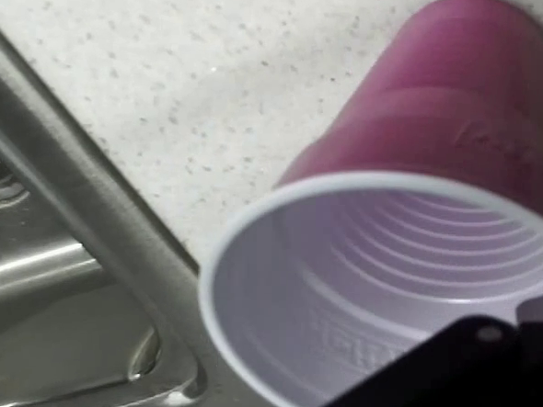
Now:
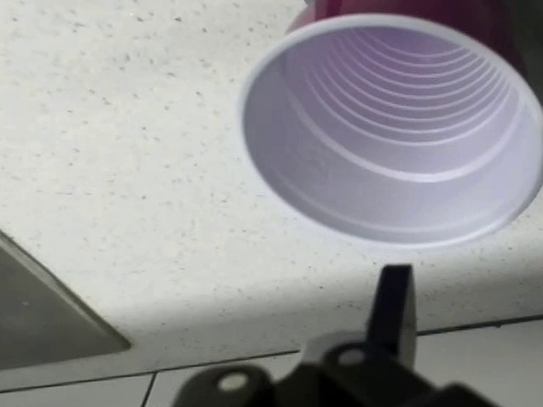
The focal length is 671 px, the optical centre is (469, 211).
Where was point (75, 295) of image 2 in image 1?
hidden
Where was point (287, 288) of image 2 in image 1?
out of view
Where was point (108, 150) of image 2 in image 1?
hidden
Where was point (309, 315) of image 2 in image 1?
out of view
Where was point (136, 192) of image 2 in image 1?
hidden
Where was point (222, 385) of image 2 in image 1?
on the gripper
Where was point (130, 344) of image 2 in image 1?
out of view
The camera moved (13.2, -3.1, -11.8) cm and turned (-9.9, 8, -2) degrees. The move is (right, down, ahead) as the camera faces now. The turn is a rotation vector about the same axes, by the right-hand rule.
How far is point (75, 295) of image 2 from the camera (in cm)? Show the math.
In image 1: hidden, so can't triangulate
Depth: about 47.2 cm
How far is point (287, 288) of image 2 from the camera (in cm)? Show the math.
In image 1: out of view, so can't triangulate
Depth: about 46.1 cm
